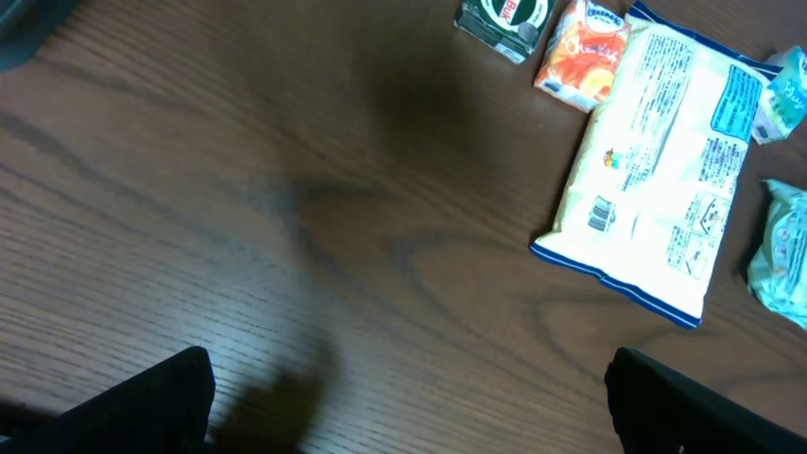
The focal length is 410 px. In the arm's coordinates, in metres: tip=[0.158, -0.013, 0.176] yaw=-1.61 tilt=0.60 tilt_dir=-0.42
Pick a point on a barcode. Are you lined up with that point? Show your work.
Barcode: at (600, 215)
Where the gripper would land if lowered straight down: (335, 302)
Error right in the picture: about 0.186 m
Error up in the picture: about 0.062 m
Picture right, in the arm's axes = (cos(yaw), sin(yaw)) = (cos(-1.61), sin(-1.61)) = (-0.039, -0.999)
Picture up, in the arm's axes = (-sin(yaw), cos(yaw)) = (0.999, -0.039)
Move = error right * picture right + error up * picture up = 0.186 * (-0.039, -0.999) + 0.062 * (0.999, -0.039) = (0.055, -0.188) m
Target = tip + move = (0.158, -0.013) + (0.055, -0.188) = (0.213, -0.201) m
Length of the move = sqrt(0.055^2 + (-0.188)^2) = 0.196 m
Lined up (within 0.02 m)? 0.196 >= 0.02, so no
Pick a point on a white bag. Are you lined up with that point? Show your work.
White bag: at (643, 213)
Where the gripper would land if lowered straight down: (335, 302)
Error right in the picture: about 0.216 m
Error up in the picture: about 0.064 m
Picture right, in the arm's axes = (cos(yaw), sin(yaw)) = (cos(-1.61), sin(-1.61)) = (-0.039, -0.999)
Picture up, in the arm's axes = (-sin(yaw), cos(yaw)) = (0.999, -0.039)
Move = error right * picture right + error up * picture up = 0.216 * (-0.039, -0.999) + 0.064 * (0.999, -0.039) = (0.056, -0.218) m
Target = tip + move = (0.158, -0.013) + (0.056, -0.218) = (0.214, -0.231) m
Length of the move = sqrt(0.056^2 + (-0.218)^2) = 0.225 m
Lined up (within 0.02 m)? 0.225 >= 0.02, so no
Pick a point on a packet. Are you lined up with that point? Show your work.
Packet: at (586, 44)
Where the gripper would land if lowered straight down: (335, 302)
Error right in the picture: about 0.176 m
Error up in the picture: about 0.189 m
Picture right, in the arm's axes = (cos(yaw), sin(yaw)) = (cos(-1.61), sin(-1.61)) = (-0.039, -0.999)
Picture up, in the arm's axes = (-sin(yaw), cos(yaw)) = (0.999, -0.039)
Move = error right * picture right + error up * picture up = 0.176 * (-0.039, -0.999) + 0.189 * (0.999, -0.039) = (0.182, -0.183) m
Target = tip + move = (0.158, -0.013) + (0.182, -0.183) = (0.340, -0.196) m
Length of the move = sqrt(0.182^2 + (-0.183)^2) = 0.258 m
Lined up (within 0.02 m)? 0.258 >= 0.02, so no
